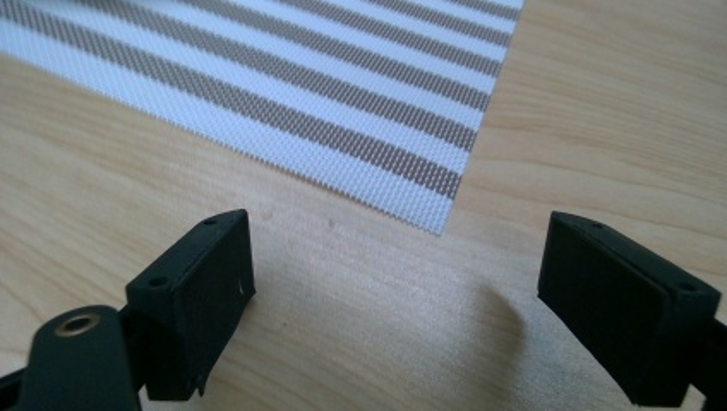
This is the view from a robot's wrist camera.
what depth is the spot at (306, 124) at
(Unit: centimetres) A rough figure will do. Approx. 14 cm.
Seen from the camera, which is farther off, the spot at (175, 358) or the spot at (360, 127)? The spot at (360, 127).
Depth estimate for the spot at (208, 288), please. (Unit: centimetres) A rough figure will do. Approx. 7 cm.
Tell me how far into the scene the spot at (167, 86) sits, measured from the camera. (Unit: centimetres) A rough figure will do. Approx. 14 cm.
